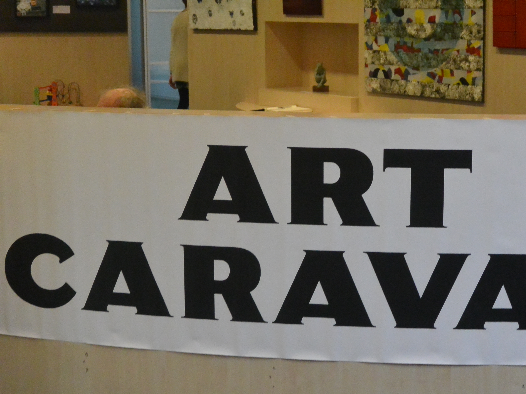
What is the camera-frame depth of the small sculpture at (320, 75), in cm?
730.0
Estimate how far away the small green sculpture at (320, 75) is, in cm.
730.0
